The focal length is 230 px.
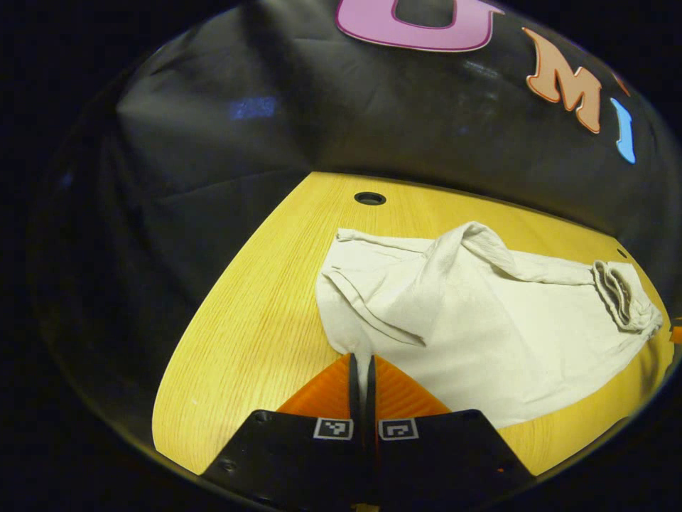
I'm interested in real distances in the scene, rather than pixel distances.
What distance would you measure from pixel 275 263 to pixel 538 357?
0.895 ft

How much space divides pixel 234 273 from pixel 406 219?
24.4 cm

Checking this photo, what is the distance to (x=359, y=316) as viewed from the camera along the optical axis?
17.3 centimetres

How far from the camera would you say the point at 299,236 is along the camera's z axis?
0.270 m

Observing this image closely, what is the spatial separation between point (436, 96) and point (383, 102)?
0.323ft

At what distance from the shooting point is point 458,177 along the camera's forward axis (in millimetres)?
413

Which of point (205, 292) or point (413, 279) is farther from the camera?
point (205, 292)

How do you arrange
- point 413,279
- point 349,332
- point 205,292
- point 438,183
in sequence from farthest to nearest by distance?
1. point 205,292
2. point 438,183
3. point 413,279
4. point 349,332

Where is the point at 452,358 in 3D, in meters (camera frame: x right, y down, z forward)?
(0.078, 0.084, 0.133)

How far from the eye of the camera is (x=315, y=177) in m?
0.434

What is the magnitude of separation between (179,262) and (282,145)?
1.347 ft

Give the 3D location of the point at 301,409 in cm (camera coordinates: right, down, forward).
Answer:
(-2.0, 7.7, 7.9)

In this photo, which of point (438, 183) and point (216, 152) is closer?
point (216, 152)

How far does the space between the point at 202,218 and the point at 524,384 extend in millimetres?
591

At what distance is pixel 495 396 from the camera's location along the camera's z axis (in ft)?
0.327

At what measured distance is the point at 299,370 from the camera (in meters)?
0.139

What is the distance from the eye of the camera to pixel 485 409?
9.3 cm

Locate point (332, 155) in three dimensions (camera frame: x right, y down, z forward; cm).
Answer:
(-2.3, -23.3, 42.4)

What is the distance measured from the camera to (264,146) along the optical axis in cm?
37.7

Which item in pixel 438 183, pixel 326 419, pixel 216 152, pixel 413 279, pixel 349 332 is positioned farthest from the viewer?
pixel 438 183

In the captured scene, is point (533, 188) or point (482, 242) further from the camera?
point (533, 188)

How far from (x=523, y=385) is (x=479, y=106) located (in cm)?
48.1

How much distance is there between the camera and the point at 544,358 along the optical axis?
116 millimetres
